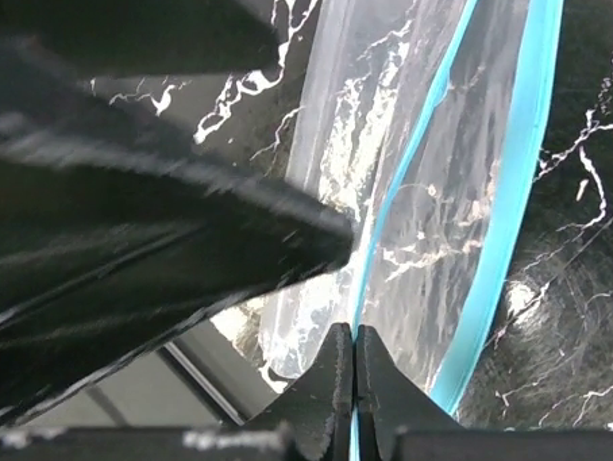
### The spot at pixel (38, 30) is further than the spot at pixel (91, 289) by how much (cm)?
4.6 cm.

### Estimate how far from the lens the spot at pixel (423, 257) is. Report lengths in cm.
28.0 cm.

### Need depth of the spot at pixel (324, 191) from the camera. Report lengths in cm.
30.5 cm.

